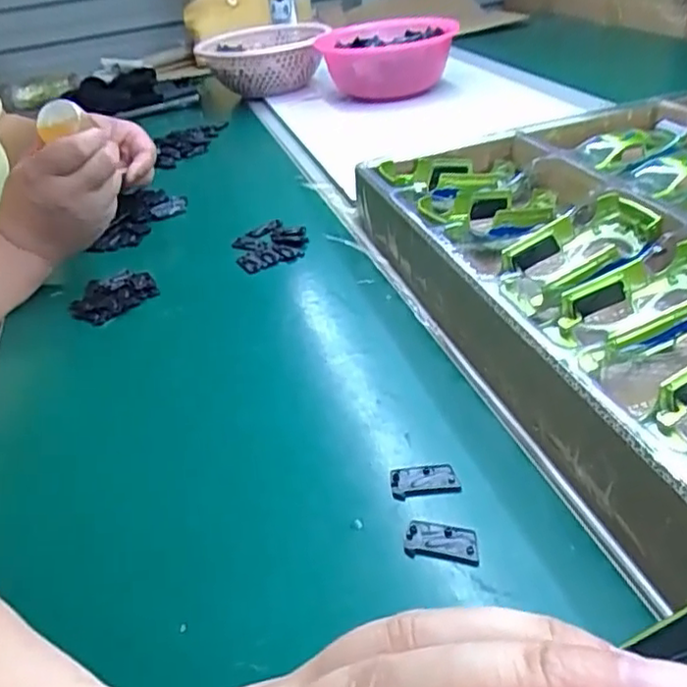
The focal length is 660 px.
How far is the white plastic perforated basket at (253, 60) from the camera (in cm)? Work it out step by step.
Edges: (193, 52), (330, 29)
True size ≈ 21.3 cm
Size in the image = sqrt((330 - 193)^2 + (52 - 29)^2) = 139 px
Distance from the camera = focal length * true size / size in the image = 660 * 21.3 / 139 = 101.1 cm
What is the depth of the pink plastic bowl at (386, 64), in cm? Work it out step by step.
Edges: (313, 47), (459, 28)
True size ≈ 19.7 cm
Size in the image = sqrt((459 - 313)^2 + (47 - 28)^2) = 147 px
Distance from the camera = focal length * true size / size in the image = 660 * 19.7 / 147 = 88.4 cm
